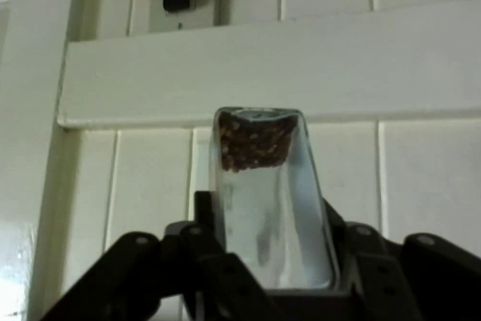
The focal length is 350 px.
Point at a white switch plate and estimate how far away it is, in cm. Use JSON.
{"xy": [197, 18], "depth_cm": 37.2}
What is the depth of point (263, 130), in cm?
15.7
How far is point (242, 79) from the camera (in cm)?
33.4
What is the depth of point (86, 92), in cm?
37.2
